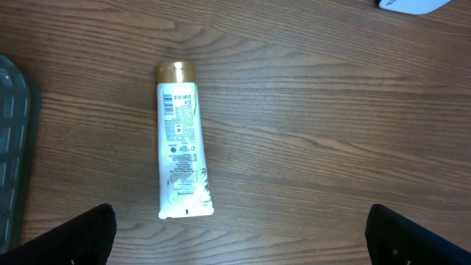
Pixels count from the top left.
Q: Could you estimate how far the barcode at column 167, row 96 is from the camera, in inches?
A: 11.4 in
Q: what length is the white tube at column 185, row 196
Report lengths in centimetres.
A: 21.0 cm
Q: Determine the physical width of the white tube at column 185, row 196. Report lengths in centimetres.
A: 5.7 cm
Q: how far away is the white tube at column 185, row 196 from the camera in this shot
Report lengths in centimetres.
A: 32.5 cm
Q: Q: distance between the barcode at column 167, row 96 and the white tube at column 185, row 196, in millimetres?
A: 135 mm
